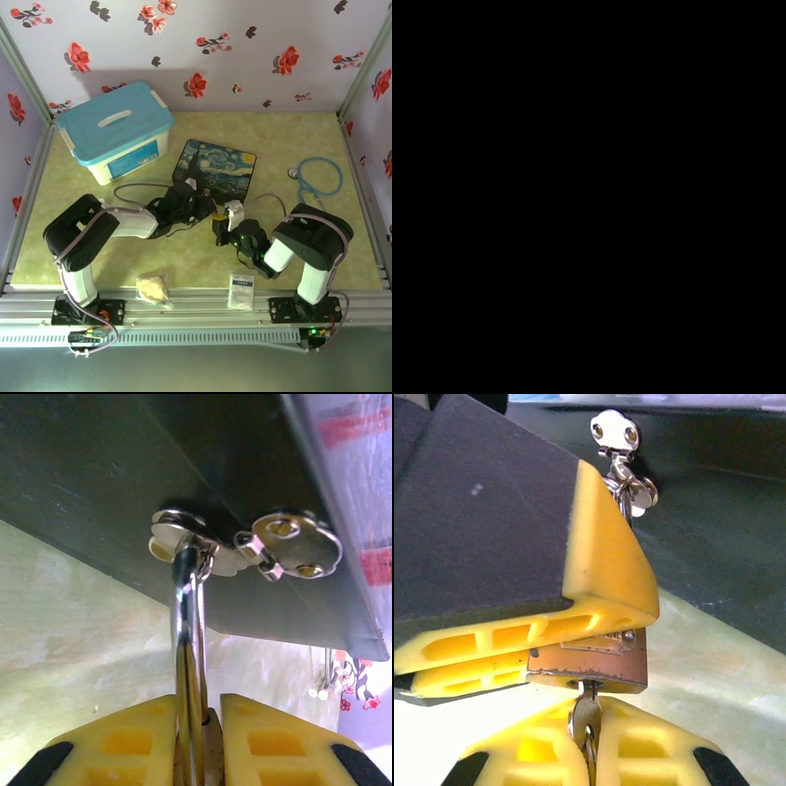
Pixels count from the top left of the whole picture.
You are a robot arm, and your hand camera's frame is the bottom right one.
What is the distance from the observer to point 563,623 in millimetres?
64

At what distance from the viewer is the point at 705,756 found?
2.40 inches

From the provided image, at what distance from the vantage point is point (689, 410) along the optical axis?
82mm

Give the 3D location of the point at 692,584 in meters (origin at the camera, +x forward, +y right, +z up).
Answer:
(0.135, 0.043, 0.003)

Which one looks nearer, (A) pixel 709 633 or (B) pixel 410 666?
(B) pixel 410 666

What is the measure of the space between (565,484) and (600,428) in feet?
0.193

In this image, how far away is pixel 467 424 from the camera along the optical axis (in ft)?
0.202

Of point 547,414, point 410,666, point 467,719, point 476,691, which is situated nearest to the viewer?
point 410,666

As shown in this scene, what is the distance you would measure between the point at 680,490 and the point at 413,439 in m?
0.076

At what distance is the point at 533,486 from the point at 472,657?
3.5 centimetres

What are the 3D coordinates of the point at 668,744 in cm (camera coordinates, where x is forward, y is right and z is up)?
(6.6, 1.6, -3.2)

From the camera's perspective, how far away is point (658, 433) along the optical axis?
93 mm

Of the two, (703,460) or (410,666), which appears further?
(703,460)

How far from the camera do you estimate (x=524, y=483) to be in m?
0.060

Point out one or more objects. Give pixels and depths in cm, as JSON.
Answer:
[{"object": "padlock", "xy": [590, 667], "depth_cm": 7.3}, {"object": "key", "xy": [584, 714], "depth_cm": 7.6}]

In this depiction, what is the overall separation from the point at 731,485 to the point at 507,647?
7.3 cm

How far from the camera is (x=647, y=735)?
0.071 metres

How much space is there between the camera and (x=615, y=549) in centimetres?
6.7
